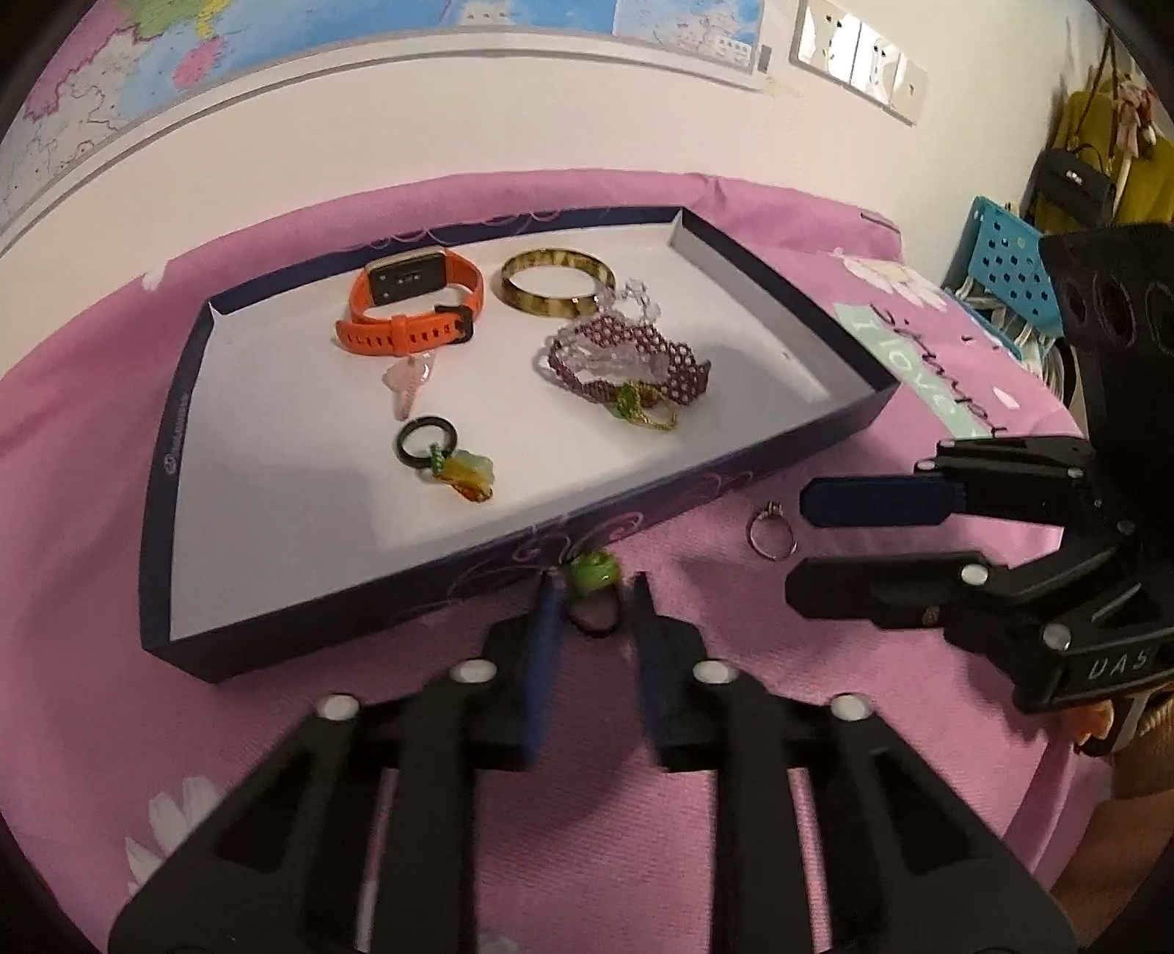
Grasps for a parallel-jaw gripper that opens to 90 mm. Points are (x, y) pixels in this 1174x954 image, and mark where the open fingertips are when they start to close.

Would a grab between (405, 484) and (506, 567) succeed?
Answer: No

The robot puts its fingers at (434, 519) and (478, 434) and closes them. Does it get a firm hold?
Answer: Yes

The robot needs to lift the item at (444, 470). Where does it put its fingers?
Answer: [[423, 517], [486, 442]]

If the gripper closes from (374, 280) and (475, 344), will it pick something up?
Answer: No

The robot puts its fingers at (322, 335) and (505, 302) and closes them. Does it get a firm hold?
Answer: Yes

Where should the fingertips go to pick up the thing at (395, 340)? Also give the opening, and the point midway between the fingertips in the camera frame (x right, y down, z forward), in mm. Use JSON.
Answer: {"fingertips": [[331, 326], [505, 294]], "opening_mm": 86, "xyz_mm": [-82, -78, 192]}

